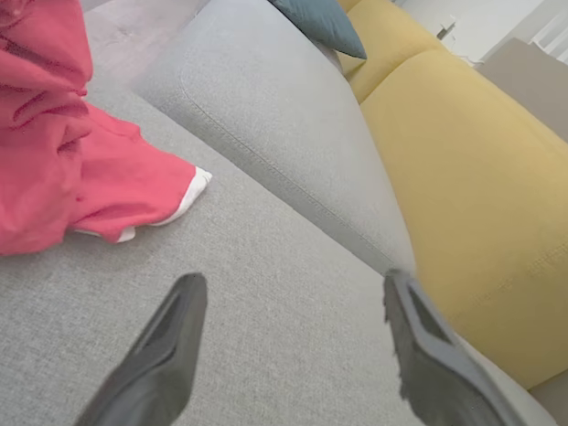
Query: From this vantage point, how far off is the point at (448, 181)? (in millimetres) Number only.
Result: 980
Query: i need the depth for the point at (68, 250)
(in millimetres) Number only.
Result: 239
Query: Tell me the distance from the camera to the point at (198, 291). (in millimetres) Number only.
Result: 99
